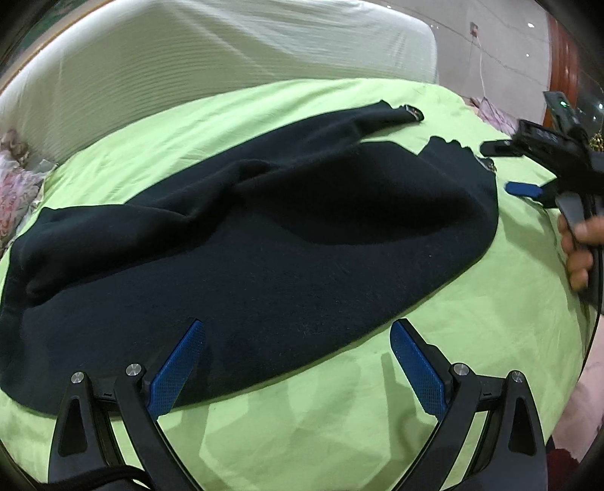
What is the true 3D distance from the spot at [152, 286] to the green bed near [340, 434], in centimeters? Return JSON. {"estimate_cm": 15.2}
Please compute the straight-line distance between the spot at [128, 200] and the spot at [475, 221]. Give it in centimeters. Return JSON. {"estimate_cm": 34.9}
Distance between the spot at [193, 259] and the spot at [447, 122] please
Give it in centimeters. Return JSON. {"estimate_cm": 54.4}
